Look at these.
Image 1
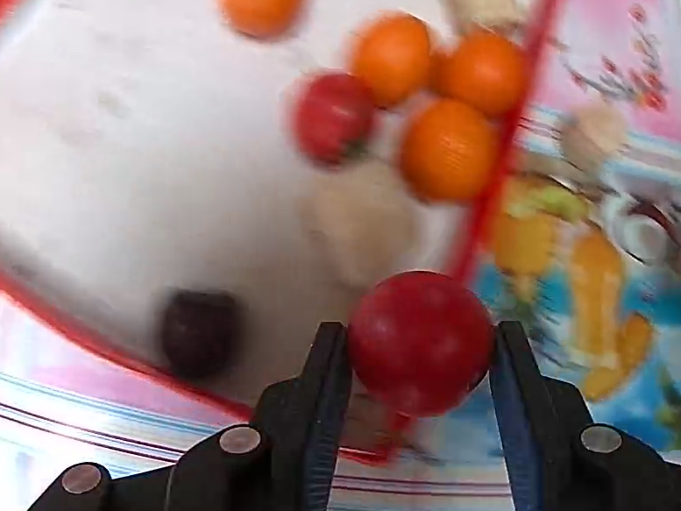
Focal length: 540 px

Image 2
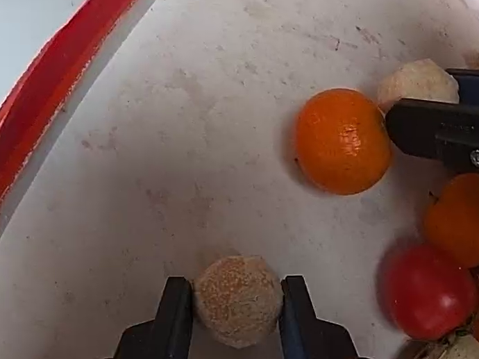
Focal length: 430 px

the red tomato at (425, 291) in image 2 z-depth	12.4 centimeters
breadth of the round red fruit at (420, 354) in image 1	3.1 centimeters
